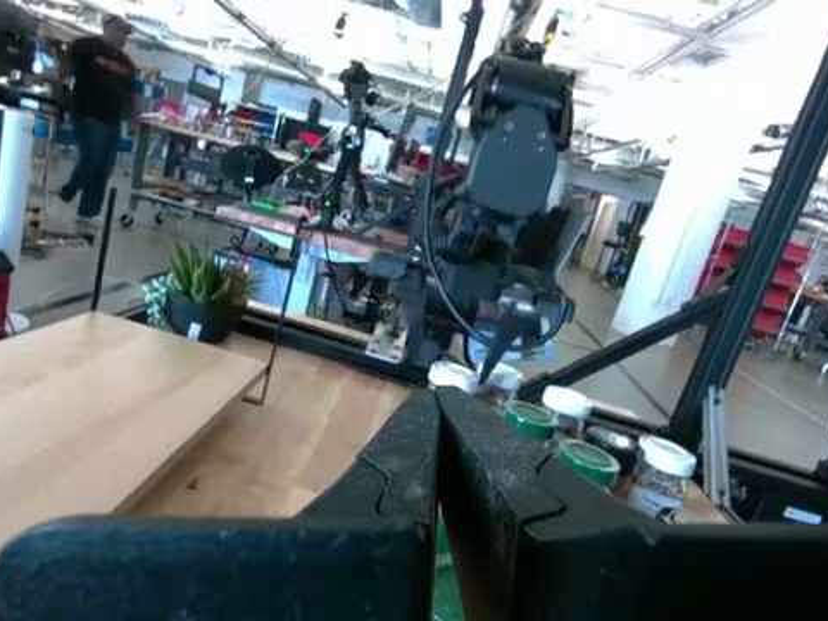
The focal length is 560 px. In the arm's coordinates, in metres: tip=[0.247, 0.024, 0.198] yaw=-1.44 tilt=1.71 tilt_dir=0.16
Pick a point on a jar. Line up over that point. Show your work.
Jar: pixel (661, 475)
Going straight down, the gripper lands: below the picture
Gap right in the picture ~ 0.245 m
Gap up in the picture ~ 0.297 m
Picture right, in the arm's axes = (cos(yaw), sin(yaw)) = (cos(-1.44), sin(-1.44)) = (0.130, -0.991)
Picture up, in the arm's axes = (-sin(yaw), cos(yaw)) = (0.991, 0.130)
Move = gap right * picture right + gap up * picture up = 0.245 * (0.130, -0.991) + 0.297 * (0.991, 0.130) = (0.326, -0.204) m
Goal = tip + move = (0.247, 0.024) + (0.326, -0.204) = (0.573, -0.180) m
Distance to move = sqrt(0.326**2 + (-0.204)**2) = 0.385 m
Lined up before moving (within 0.02 m)? 0.385 >= 0.02, so no
